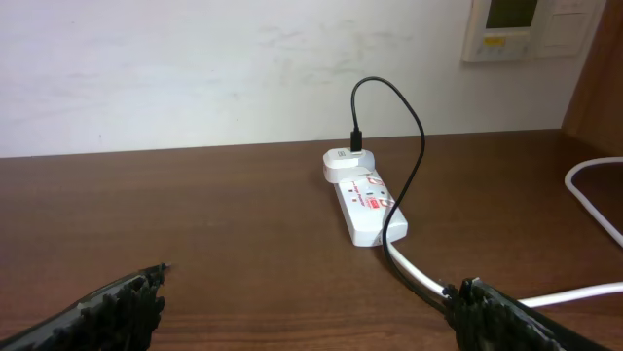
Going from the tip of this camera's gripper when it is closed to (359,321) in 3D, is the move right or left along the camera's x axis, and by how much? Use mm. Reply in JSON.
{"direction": "right", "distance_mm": 45}

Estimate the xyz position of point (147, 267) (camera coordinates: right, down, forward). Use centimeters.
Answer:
(-17.7, 10.1, 34.4)

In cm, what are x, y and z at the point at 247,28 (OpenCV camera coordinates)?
(-10.2, -24.4, 52.5)

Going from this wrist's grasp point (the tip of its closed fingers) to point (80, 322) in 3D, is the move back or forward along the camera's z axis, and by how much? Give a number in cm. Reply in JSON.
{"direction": "back", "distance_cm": 3.0}

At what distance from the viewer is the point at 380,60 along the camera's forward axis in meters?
0.563

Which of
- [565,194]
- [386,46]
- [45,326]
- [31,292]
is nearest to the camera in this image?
[45,326]

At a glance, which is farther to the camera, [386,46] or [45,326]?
[386,46]

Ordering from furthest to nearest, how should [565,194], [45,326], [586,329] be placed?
[565,194], [586,329], [45,326]

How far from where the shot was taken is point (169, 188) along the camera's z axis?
48.8 cm

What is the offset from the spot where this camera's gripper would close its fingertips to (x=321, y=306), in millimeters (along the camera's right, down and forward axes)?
(12, 88, 199)

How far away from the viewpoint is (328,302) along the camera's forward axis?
29.7 cm

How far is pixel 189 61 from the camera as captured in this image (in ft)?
1.784

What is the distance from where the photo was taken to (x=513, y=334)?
0.226 ft

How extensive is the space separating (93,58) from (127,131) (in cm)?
13.3

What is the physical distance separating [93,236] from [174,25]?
0.348m

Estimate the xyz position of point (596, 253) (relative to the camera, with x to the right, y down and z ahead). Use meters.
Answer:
(0.314, 0.086, 0.342)

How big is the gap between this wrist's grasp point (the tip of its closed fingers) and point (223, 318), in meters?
0.227

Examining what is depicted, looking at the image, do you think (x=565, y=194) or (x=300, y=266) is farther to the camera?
(x=565, y=194)

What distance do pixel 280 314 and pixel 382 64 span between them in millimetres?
457

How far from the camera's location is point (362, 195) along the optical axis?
1.310 ft

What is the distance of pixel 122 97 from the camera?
565mm

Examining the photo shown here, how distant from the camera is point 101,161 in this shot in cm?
58.4

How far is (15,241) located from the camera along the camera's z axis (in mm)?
391

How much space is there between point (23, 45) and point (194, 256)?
0.481 metres

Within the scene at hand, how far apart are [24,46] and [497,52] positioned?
2.638 feet

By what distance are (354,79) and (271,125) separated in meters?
0.179

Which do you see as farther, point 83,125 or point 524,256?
point 83,125
